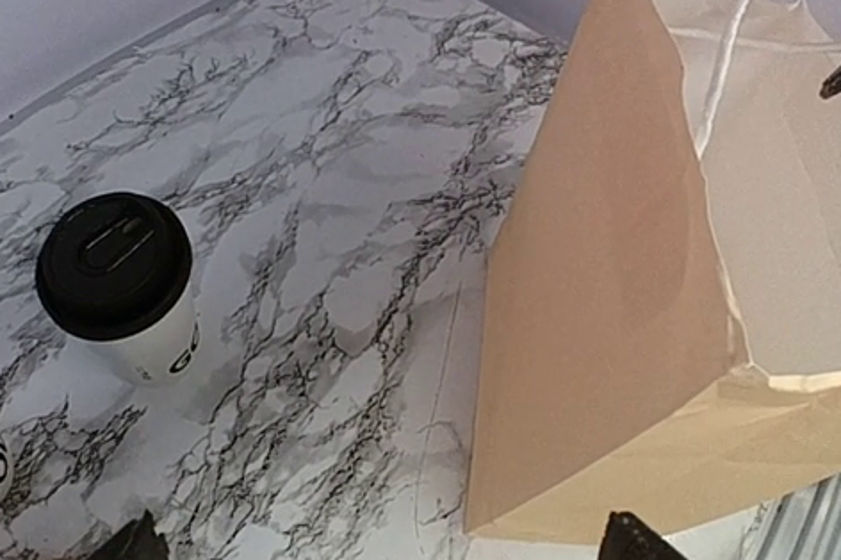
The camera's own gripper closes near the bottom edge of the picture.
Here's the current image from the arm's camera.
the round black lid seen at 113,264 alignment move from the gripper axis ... 137 mm left; 44 mm down
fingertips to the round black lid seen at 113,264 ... 242 mm
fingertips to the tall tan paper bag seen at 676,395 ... 93 mm
